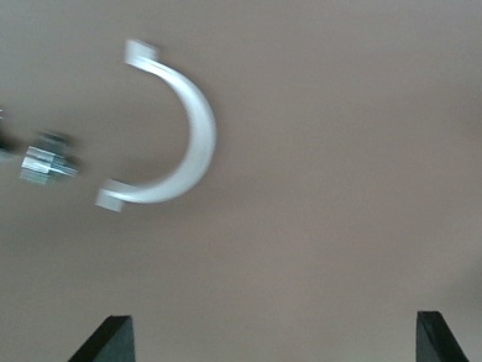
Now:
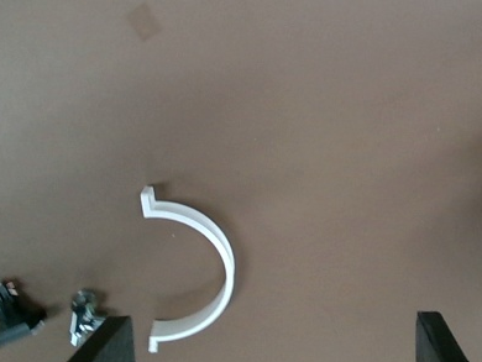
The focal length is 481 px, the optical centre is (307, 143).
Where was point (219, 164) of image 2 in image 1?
[219, 39]
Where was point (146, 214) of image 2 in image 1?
[138, 68]
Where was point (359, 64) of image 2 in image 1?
out of view
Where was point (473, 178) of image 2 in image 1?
[448, 116]
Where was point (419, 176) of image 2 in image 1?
[400, 100]
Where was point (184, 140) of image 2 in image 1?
[192, 5]
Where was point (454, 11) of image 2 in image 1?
out of view
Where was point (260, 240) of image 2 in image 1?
[238, 124]
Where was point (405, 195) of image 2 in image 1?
[383, 116]
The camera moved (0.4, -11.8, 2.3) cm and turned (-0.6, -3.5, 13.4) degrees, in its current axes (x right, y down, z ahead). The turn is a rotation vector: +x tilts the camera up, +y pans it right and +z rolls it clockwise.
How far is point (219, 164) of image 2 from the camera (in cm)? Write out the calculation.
Match in image 1: (219, 39)
Lens distortion: small
With the camera's turn undone = (219, 39) rotated by (0.6, 3.5, -13.4) degrees = (227, 55)
Parallax in y = 55 − 164 = -109 px
Pixels from centre = 55 − 143 = -88 px
Depth = (focal length × move down − pixels from centre × move ahead) / parallax = (481 × (-11.8) − (-88) × 2.3) / (-109) = (-5675.8 − (-202.4)) / (-109) = -5473.4 / (-109) = 50.2 cm
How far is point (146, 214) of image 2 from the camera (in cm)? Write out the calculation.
Match in image 1: (138, 68)
Lens distortion: small
With the camera's turn undone = (138, 68) rotated by (0.6, 3.5, -13.4) degrees = (157, 102)
Parallax in y = 102 − 214 = -112 px
Pixels from centre = 102 − 143 = -41 px
Depth = (focal length × move down − pixels from centre × move ahead) / parallax = (481 × (-11.8) − (-41) × 2.3) / (-112) = (-5675.8 − (-94.3)) / (-112) = -5581.5 / (-112) = 49.8 cm
